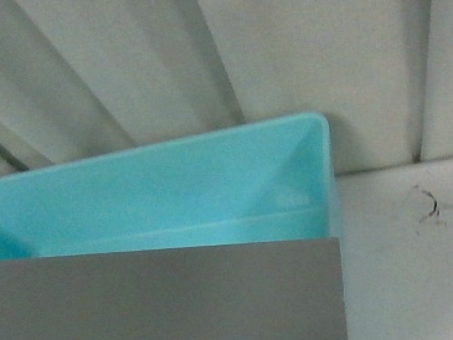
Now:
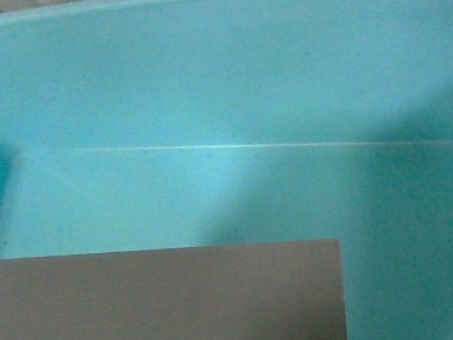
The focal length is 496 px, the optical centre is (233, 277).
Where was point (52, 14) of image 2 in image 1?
[61, 169]
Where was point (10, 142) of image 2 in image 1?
[29, 244]
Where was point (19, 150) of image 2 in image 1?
[35, 250]
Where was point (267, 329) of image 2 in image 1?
moved
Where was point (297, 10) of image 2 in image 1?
[181, 158]
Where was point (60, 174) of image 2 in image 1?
hidden
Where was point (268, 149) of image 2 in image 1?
[189, 233]
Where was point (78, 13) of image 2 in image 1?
[74, 167]
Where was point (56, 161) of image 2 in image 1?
[59, 255]
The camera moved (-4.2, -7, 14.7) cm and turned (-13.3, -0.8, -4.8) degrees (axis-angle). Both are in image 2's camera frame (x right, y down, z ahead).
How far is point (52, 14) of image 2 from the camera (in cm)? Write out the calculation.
In image 1: (61, 169)
Lens distortion: small
With the camera's turn undone = (61, 169) rotated by (13.3, 0.8, 4.8) degrees = (70, 25)
Parallax in x = 70 − 52 = 18 px
Pixels from centre = 70 − 233 = -163 px
Depth = (focal length × move right − pixels from centre × move ahead) ÷ parallax = (496 × (-4.2) − (-163) × 14.7) ÷ 18 = (-2083.2 − (-2396.1)) ÷ 18 = 312.9 ÷ 18 = 17.4 cm
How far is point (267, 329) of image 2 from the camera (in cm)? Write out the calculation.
In image 1: it moved, so can't triangulate
Depth by eye ≈ 9.3 cm
